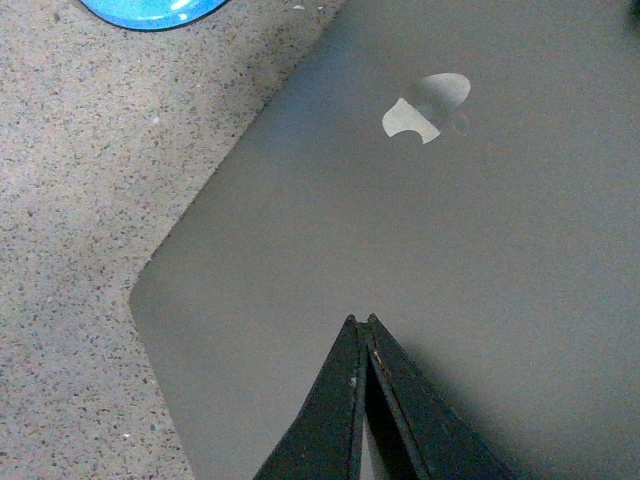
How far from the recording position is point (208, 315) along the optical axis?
8.34 inches

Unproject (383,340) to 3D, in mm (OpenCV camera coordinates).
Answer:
(14, 21, 88)

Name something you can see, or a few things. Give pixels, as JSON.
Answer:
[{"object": "apple logo", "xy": [429, 106]}]

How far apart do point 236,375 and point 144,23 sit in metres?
0.214

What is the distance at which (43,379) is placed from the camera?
22.6cm

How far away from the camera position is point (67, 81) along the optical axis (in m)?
0.249

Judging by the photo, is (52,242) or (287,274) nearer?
(287,274)

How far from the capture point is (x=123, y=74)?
0.245 metres

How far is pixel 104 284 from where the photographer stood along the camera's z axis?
0.228 m

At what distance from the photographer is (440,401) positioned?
0.072 m

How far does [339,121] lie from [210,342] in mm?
137

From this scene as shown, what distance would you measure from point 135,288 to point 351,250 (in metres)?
0.120

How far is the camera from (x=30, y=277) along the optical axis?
0.771 ft

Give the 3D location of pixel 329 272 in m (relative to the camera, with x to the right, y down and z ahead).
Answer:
(0.005, 0.013, 0.199)

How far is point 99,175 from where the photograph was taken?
237 mm

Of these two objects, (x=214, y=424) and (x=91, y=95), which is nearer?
(x=214, y=424)

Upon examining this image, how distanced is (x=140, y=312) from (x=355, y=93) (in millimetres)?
167

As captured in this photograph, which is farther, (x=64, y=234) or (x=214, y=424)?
(x=64, y=234)
